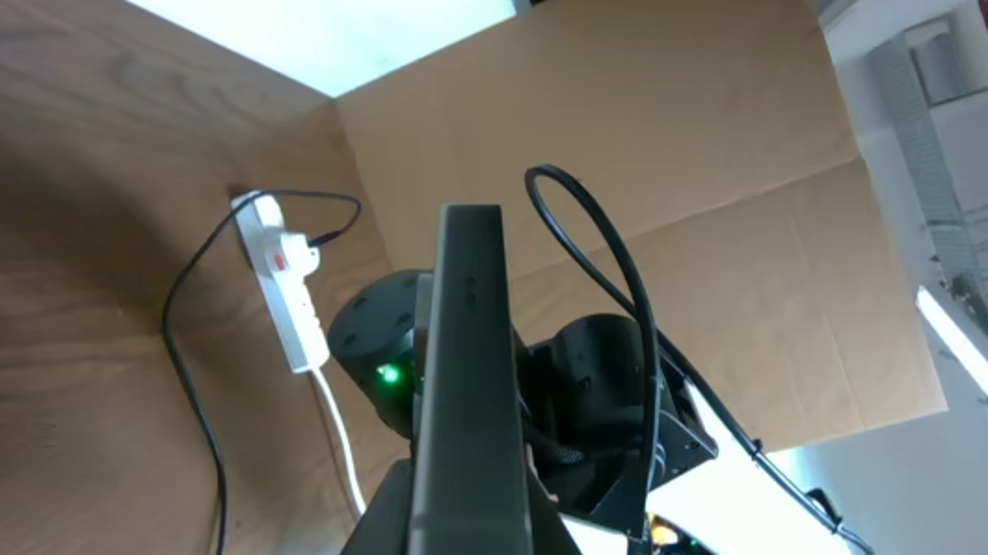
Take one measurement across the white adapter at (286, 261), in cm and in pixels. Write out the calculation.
Actual size ≈ 20.3 cm
Opposite edges: (262, 196), (324, 361)
Size in pixels = √((324 - 262)² + (361 - 196)²) = 176 px
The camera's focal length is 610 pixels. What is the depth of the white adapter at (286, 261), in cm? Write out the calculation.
Depth = focal length · actual size / size in pixels = 610 · 20.3 / 176 = 70.4 cm
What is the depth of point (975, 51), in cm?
282.6
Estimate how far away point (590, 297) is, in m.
1.019
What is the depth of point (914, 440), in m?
3.364
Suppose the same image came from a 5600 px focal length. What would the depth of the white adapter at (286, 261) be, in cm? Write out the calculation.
Depth = focal length · actual size / size in pixels = 5600 · 20.3 / 176 = 645.9 cm
